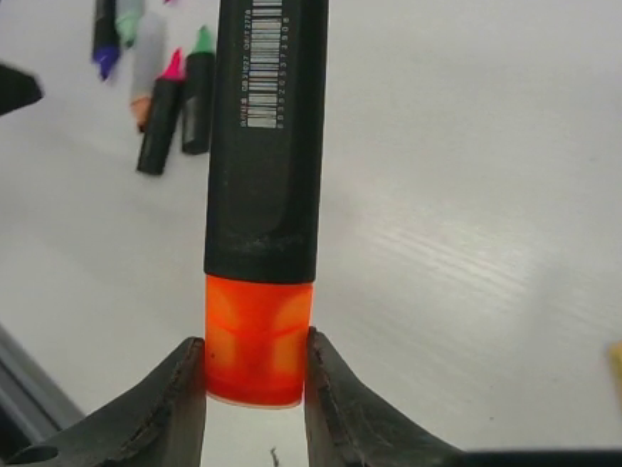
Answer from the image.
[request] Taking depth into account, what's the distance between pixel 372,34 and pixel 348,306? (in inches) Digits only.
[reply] 6.5
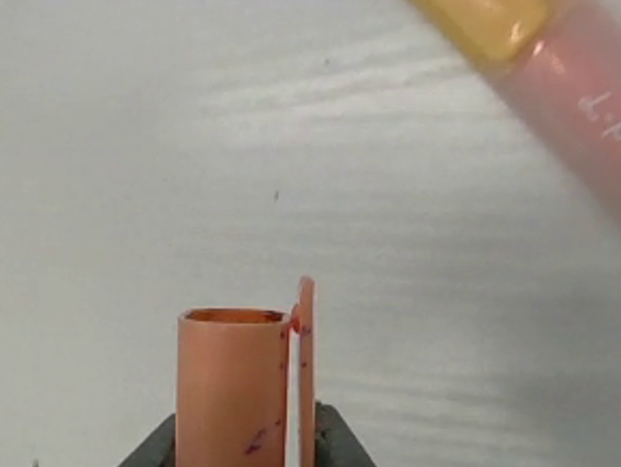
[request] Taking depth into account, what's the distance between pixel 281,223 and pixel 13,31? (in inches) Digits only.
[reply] 4.0
